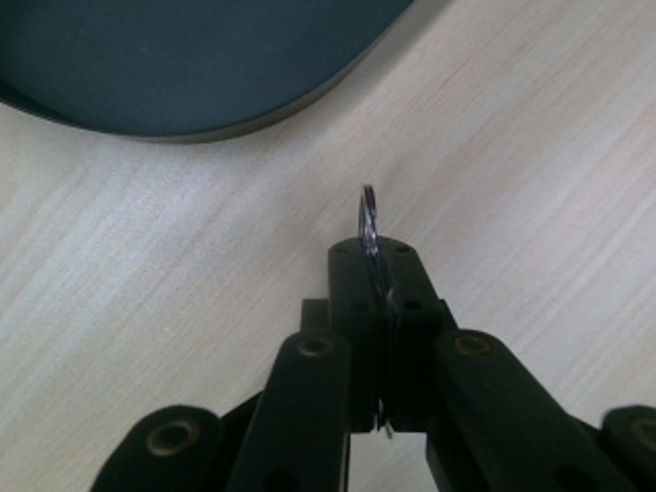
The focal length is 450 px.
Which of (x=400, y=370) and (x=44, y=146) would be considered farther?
(x=44, y=146)

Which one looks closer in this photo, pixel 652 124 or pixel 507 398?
pixel 507 398

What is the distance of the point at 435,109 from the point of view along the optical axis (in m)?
0.144

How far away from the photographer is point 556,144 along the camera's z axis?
0.493ft

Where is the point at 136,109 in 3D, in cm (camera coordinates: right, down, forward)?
(-5.8, -4.1, 13.4)

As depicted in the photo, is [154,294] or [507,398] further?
[154,294]

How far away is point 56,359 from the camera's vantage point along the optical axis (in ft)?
0.465

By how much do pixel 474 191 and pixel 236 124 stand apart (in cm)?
8.2

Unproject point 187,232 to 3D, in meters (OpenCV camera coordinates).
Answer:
(-0.044, -0.004, 0.141)

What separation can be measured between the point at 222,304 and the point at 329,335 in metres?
0.078

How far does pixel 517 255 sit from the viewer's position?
154 millimetres

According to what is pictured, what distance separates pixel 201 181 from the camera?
0.455 feet

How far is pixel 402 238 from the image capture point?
149 millimetres

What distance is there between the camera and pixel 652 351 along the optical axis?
0.166 m

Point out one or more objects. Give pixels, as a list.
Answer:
- thin metal key ring (365, 218)

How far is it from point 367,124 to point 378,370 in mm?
86

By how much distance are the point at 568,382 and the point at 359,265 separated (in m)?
0.112

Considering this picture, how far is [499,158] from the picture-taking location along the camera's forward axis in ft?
0.488
